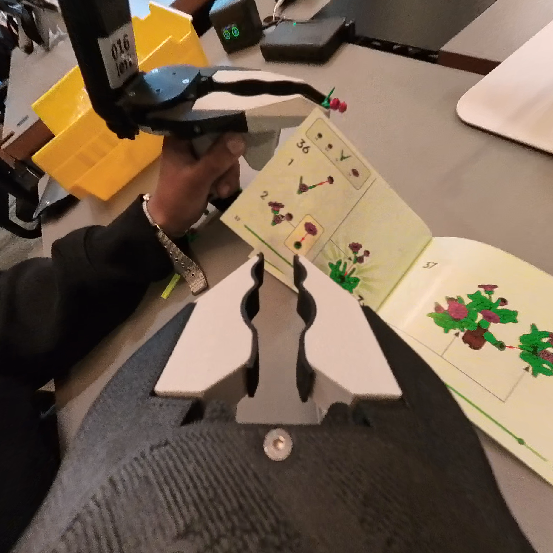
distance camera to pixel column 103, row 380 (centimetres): 27
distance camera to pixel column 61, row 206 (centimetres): 47
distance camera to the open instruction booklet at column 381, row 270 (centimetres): 18
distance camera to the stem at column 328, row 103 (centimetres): 18
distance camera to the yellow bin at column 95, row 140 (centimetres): 35
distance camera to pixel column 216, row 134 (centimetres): 20
